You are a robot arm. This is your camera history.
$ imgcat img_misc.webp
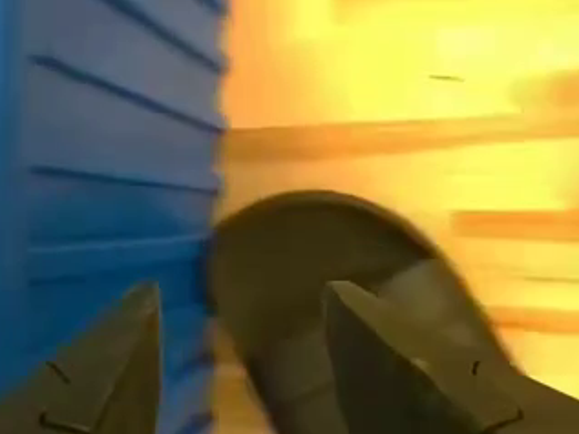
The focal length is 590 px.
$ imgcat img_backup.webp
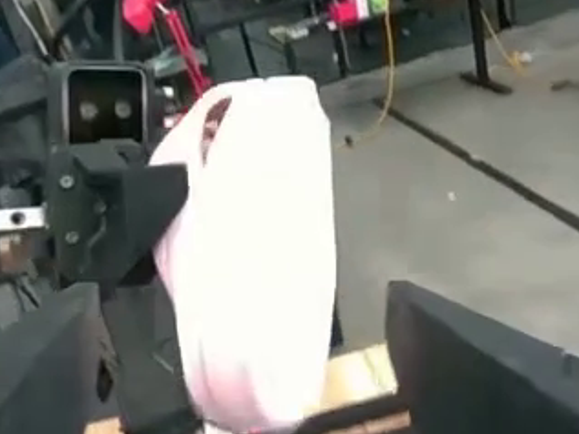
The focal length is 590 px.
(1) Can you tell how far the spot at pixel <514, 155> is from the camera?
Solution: 354 centimetres
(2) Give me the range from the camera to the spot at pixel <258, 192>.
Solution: 19 centimetres
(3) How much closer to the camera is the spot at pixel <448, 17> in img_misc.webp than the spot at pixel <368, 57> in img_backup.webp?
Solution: 484 centimetres
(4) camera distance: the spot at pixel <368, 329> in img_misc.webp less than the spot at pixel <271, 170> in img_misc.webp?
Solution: yes
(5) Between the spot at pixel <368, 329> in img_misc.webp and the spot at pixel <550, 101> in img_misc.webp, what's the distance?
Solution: 23 centimetres
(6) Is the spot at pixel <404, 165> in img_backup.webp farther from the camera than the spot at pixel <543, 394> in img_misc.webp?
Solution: yes
